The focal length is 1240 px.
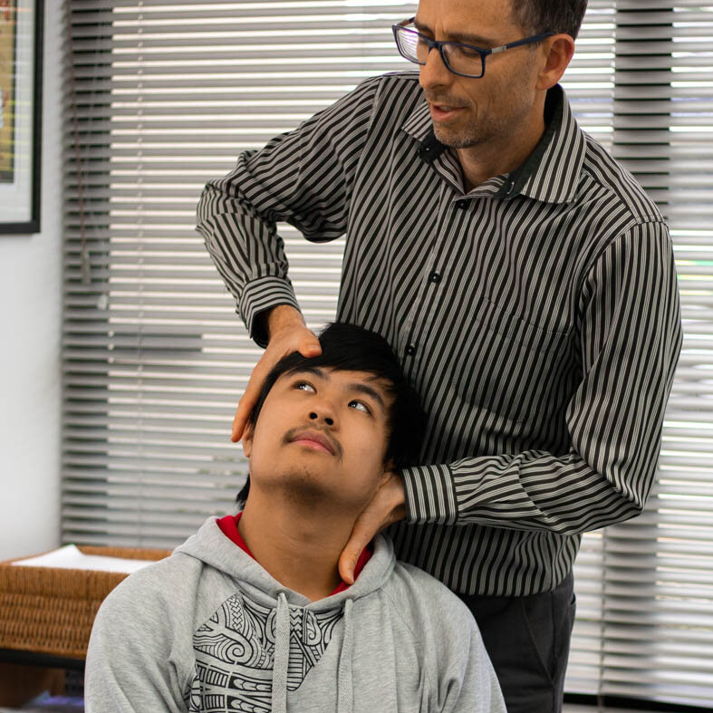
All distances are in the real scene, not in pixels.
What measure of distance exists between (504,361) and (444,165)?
0.29 metres

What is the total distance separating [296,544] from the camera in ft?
5.33

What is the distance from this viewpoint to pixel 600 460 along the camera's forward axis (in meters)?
1.58

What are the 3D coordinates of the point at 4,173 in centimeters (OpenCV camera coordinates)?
(-75, -39, 268)

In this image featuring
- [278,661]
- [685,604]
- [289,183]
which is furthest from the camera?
[685,604]

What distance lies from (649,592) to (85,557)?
1.20 m

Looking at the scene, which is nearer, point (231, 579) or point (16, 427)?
point (231, 579)

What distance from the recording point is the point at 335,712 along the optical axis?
5.04 feet

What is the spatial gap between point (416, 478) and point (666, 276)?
42cm

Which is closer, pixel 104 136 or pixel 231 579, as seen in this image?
pixel 231 579

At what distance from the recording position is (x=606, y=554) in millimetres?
2562

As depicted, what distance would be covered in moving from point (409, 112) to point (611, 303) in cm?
43

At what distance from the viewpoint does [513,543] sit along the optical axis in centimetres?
173

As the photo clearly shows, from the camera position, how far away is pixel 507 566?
1744 mm

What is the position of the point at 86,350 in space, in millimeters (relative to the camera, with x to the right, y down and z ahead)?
(-632, -14, 2919)

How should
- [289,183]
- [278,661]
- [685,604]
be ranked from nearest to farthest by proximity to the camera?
[278,661] → [289,183] → [685,604]

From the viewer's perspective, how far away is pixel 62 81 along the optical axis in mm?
2886

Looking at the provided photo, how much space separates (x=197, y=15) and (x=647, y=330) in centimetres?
158

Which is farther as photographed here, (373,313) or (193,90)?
(193,90)

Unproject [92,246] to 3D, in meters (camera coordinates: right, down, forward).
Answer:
(-0.61, -0.25, 2.90)

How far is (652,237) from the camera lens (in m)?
1.61

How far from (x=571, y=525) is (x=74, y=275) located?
5.38ft

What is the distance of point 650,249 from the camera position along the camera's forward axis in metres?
1.60
